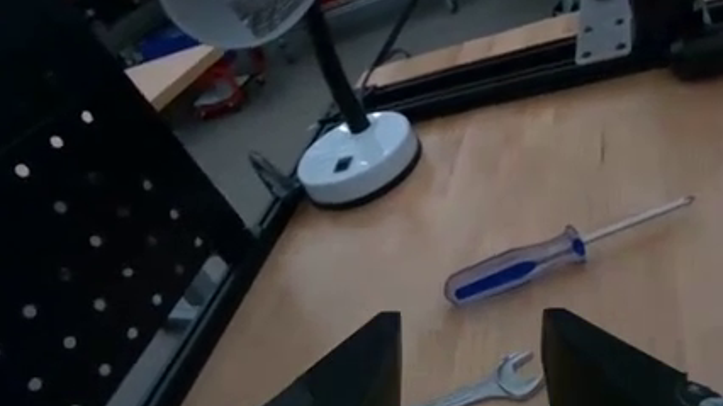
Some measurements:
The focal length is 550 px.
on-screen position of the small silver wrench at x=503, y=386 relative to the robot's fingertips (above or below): below
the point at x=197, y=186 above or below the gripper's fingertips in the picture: above
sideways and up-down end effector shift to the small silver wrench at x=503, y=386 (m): 0.038 to the right / 0.132 down
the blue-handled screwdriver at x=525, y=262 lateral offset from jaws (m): 0.059 to the right
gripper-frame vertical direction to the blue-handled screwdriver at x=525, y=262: down
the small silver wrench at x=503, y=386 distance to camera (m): 0.315
